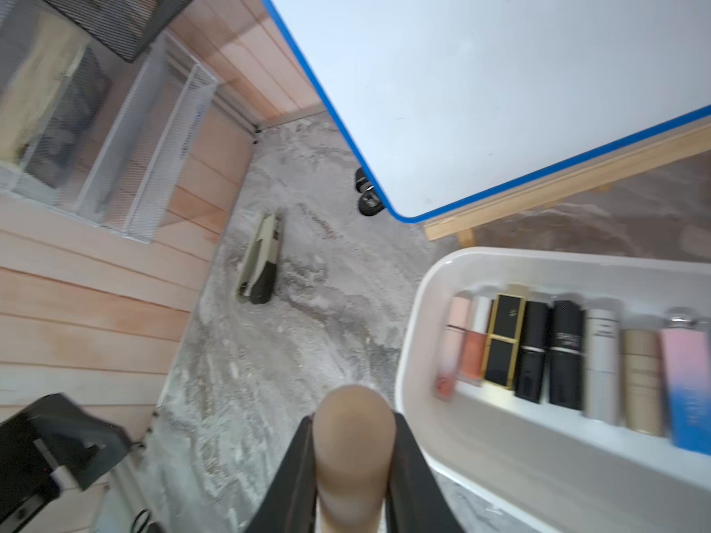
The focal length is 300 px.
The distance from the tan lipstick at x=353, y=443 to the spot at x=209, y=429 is fifty-three centimetres.
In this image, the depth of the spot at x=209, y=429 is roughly forty-nine centimetres.
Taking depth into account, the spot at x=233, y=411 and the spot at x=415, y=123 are forty-seven centimetres apart.
